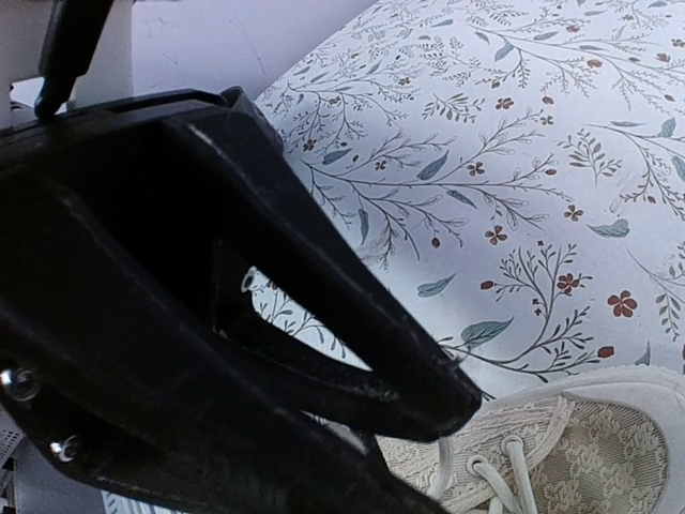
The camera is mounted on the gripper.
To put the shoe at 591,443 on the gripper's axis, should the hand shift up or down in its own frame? down
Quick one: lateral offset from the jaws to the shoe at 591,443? 10 centimetres to the right
